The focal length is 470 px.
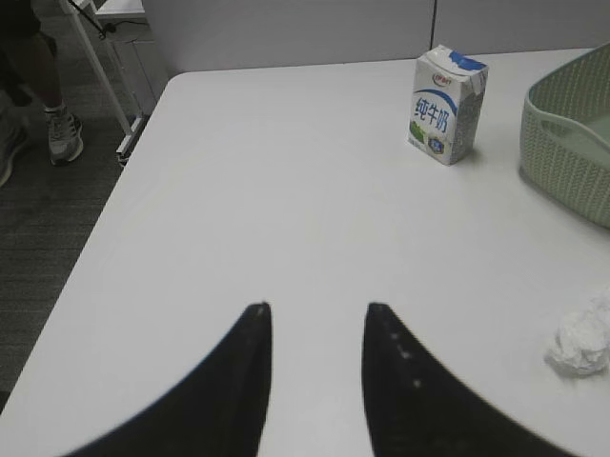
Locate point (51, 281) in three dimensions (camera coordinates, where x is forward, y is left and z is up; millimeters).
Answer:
(1318, 705, -190)

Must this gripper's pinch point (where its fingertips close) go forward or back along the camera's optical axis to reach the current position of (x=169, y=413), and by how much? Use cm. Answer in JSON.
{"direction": "back", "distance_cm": 4.9}

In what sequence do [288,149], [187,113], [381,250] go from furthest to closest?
[187,113]
[288,149]
[381,250]

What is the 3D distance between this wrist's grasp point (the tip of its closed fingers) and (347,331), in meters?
0.27

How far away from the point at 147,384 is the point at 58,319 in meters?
0.12

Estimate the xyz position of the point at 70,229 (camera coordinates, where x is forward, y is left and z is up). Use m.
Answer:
(1.454, 0.723, -0.052)

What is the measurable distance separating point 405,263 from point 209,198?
224mm

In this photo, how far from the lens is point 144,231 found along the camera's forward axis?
48.8 cm

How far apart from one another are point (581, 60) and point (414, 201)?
215 mm

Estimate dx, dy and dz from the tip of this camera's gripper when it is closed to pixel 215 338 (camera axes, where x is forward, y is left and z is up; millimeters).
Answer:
(271, 77, -73)

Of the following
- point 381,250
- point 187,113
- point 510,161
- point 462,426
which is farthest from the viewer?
point 187,113

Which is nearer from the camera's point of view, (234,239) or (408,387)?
(408,387)

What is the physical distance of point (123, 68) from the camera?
5.220 ft

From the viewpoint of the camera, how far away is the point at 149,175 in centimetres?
55.3

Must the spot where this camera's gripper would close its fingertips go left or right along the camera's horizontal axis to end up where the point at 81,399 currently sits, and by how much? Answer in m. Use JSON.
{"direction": "left", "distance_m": 0.175}

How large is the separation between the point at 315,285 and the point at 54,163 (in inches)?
62.11

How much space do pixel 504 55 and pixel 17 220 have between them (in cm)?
148.4

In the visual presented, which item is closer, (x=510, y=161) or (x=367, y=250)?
(x=367, y=250)

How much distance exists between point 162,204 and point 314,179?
0.554 feet

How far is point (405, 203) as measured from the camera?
48.1 cm

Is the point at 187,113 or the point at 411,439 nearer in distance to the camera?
the point at 411,439

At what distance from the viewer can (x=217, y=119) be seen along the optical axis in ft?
2.04

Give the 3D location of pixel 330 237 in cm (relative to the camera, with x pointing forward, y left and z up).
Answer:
(45.8, -2.5, -2.4)

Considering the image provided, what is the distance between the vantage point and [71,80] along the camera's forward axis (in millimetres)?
2127

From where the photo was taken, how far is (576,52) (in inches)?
26.10

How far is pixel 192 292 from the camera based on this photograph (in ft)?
1.40

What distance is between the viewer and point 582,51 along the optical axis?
0.67 m
